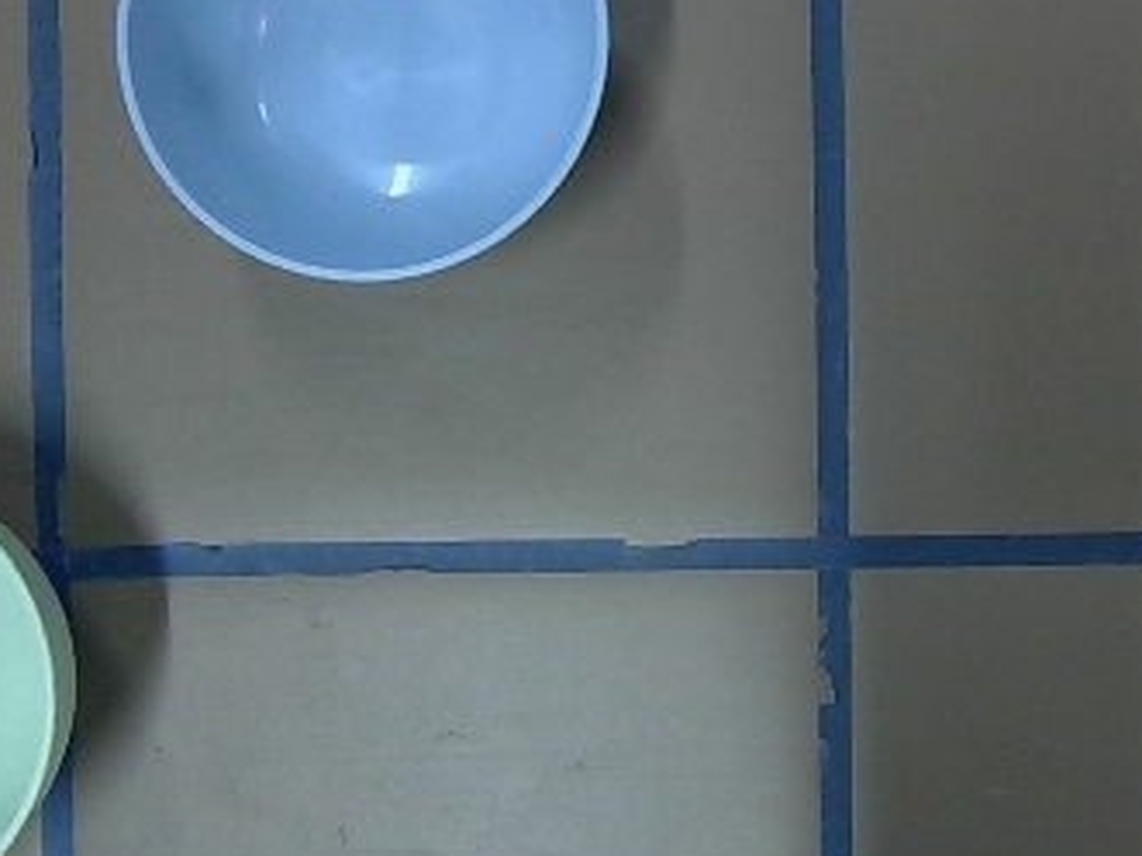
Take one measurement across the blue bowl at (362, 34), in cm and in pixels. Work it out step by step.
True size: about 13.5 cm
Endpoints: (119, 34), (605, 34)
Size in pixels = 605 - 119 = 486 px
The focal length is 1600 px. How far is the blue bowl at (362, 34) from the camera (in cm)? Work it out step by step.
Distance from the camera = focal length * true size / size in pixels = 1600 * 13.5 / 486 = 44.4 cm
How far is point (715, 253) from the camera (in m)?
0.492
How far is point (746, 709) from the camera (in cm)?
49.2
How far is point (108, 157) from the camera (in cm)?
49.5
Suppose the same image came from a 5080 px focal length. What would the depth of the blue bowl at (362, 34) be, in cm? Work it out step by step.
Distance from the camera = focal length * true size / size in pixels = 5080 * 13.5 / 486 = 141.1 cm
